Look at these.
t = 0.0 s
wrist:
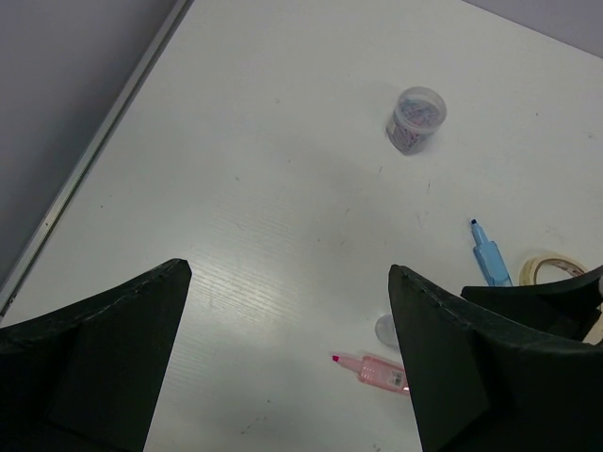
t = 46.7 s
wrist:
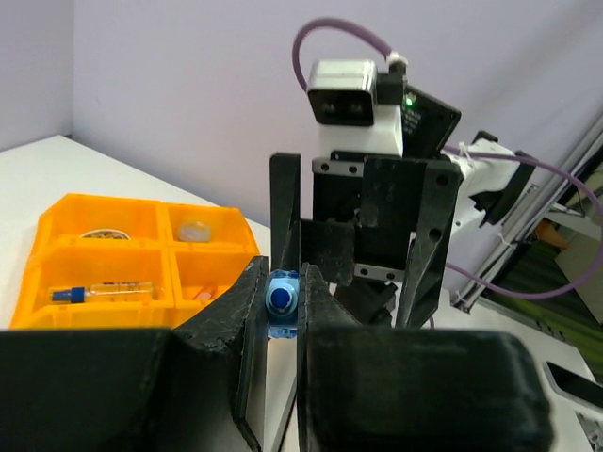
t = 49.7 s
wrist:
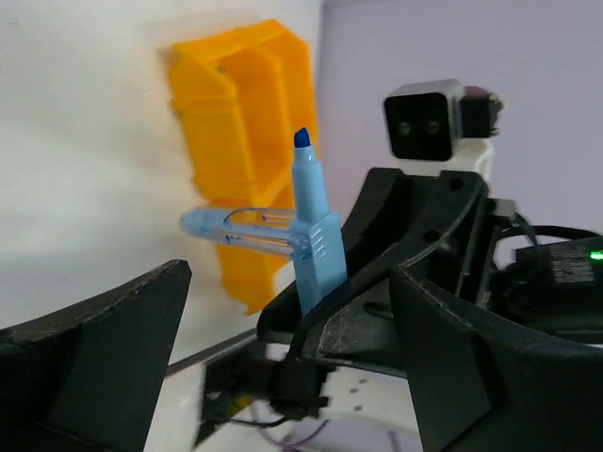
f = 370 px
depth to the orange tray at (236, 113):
36 centimeters.
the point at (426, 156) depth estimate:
22 centimeters.
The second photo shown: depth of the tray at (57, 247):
48 centimeters.
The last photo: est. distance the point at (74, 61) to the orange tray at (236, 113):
14 centimeters.
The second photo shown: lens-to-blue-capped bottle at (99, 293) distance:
51 centimeters.
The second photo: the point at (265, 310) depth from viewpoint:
11 centimeters.
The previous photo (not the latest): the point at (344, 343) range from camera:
3 centimeters.
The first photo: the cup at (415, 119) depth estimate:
43 centimeters.
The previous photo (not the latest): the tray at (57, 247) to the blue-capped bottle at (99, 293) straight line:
8 centimeters.
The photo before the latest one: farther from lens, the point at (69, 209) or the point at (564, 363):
The point at (564, 363).
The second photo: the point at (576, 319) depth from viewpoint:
280 centimeters.
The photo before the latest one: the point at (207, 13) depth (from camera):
70 centimeters.
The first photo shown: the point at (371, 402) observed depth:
38 centimeters.
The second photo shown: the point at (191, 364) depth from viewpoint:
5 centimeters.
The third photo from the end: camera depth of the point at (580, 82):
54 centimeters.
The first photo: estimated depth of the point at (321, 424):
37 centimeters.
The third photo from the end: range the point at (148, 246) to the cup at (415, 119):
33 centimeters.
